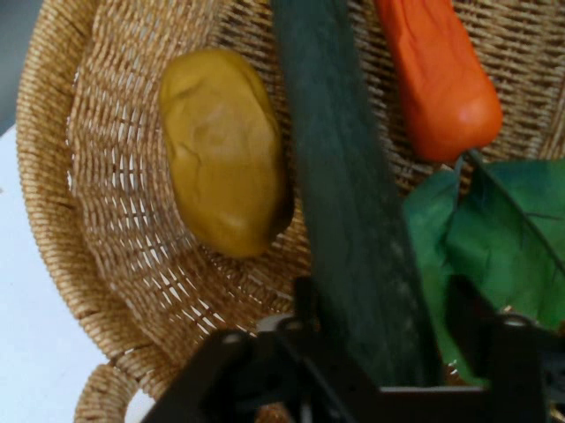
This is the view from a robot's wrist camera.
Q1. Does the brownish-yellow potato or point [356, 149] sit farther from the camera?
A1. The brownish-yellow potato

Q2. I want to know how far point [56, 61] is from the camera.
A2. 23.7 centimetres

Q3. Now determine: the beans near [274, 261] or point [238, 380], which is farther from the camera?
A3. No beans in view, so I can't say.

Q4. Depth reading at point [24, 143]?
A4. 22.7 centimetres

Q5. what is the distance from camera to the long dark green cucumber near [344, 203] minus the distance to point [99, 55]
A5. -8.9 centimetres

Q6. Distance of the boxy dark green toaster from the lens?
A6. I'd need a view that shows the boxy dark green toaster, and this one doesn't.

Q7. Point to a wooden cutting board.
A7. There isn't a wooden cutting board in this view.

